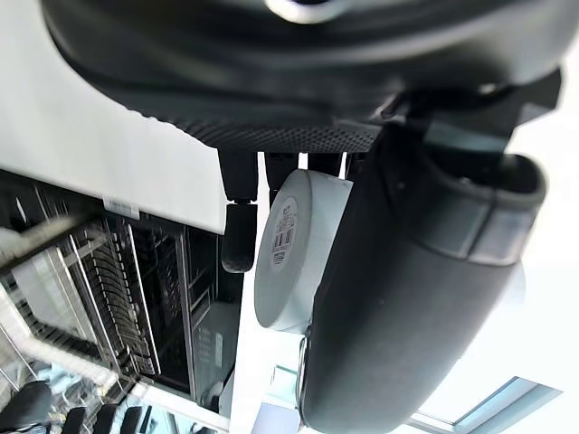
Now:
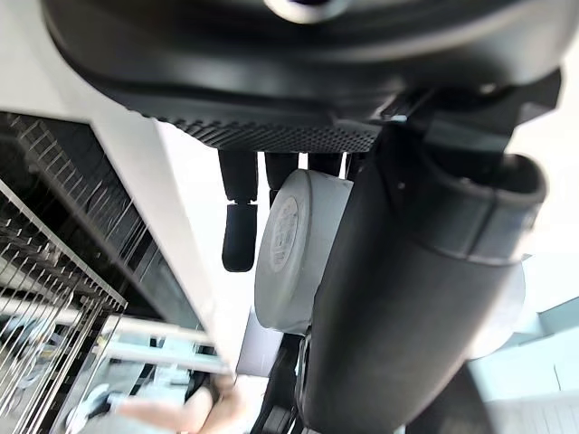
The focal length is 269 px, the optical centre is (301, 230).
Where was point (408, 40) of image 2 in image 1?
on the gripper
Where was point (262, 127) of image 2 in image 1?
on the gripper
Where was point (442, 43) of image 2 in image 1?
on the gripper
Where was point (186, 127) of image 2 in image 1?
on the gripper
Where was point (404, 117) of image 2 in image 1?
on the gripper
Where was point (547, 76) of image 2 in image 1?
on the gripper
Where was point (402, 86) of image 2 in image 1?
on the gripper
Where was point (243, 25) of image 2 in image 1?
on the gripper
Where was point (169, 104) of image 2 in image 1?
on the gripper
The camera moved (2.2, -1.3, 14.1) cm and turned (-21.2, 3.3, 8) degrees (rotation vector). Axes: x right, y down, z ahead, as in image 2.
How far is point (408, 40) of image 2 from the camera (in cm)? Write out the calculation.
Match in image 1: it moves with the camera, so can't triangulate
Depth by eye ≈ 3.8 cm
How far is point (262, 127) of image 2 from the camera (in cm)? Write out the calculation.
Match in image 1: it moves with the camera, so can't triangulate
Depth by eye ≈ 7.5 cm
